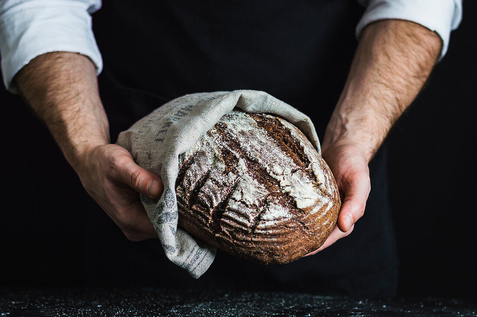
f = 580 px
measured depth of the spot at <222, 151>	69 centimeters.
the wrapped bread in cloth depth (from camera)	67 centimeters.
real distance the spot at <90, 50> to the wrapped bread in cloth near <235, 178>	35 centimeters.
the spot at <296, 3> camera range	91 centimeters.
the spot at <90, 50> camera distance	87 centimeters.
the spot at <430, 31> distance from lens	88 centimeters.
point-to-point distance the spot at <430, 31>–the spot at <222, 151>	41 centimeters.
